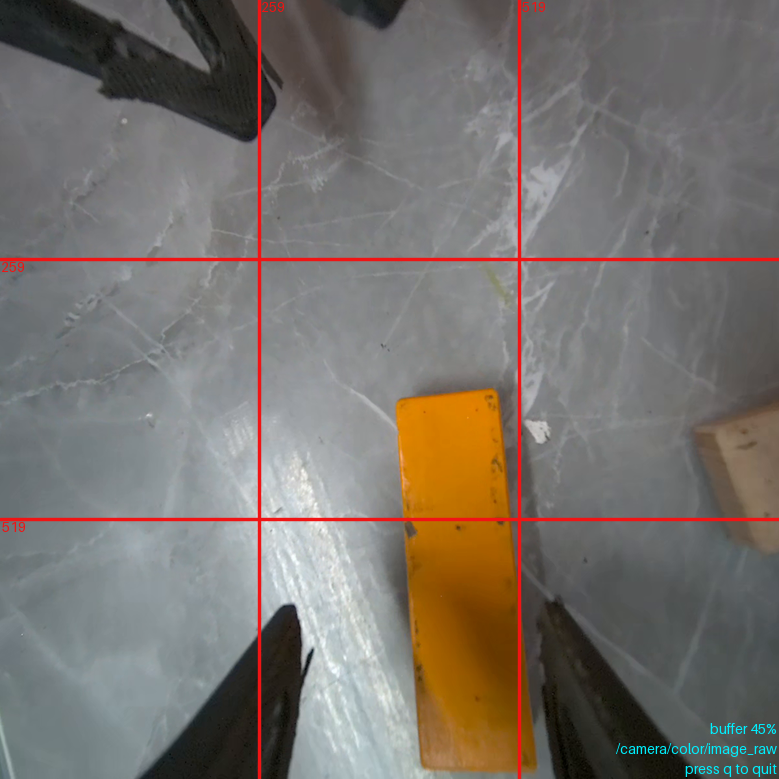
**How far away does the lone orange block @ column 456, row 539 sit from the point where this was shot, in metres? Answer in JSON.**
{"result_m": 0.113}

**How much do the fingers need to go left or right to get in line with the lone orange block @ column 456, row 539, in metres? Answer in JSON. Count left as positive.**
{"left_m": -0.008}

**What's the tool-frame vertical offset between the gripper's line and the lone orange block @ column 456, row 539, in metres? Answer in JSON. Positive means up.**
{"up_m": 0.003}

